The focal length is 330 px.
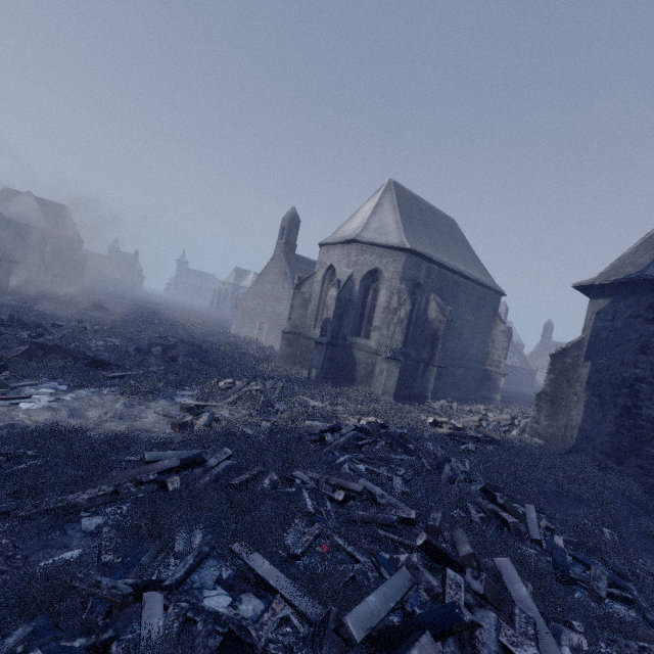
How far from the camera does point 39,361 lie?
31.9ft

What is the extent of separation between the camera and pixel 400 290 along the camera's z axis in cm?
1585

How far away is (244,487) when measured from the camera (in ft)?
17.0

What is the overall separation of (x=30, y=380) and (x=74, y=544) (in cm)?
674

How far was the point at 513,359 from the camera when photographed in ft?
159

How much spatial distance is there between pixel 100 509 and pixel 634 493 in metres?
14.1

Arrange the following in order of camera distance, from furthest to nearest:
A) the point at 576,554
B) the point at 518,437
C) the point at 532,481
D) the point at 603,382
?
the point at 518,437, the point at 603,382, the point at 532,481, the point at 576,554

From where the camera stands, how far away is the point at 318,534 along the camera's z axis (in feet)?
15.9

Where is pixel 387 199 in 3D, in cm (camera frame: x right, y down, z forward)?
(339, -709, 1823)

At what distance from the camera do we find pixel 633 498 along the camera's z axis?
9680 millimetres

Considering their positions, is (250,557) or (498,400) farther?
(498,400)

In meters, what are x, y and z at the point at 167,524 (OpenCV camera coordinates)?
(-2.03, 2.51, 4.15)

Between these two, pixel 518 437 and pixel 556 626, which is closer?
pixel 556 626

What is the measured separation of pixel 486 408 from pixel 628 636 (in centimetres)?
1503

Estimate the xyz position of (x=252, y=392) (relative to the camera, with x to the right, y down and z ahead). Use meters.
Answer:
(-2.45, 2.18, 10.83)

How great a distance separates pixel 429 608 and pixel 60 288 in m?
58.2

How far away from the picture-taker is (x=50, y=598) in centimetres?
300

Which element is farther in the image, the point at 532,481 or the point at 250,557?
the point at 532,481

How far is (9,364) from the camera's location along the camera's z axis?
8.77 meters

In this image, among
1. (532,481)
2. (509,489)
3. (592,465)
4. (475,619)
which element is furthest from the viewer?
(592,465)

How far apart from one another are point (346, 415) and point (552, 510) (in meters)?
5.84

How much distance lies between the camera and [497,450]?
11.2m

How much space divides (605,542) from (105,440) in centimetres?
988
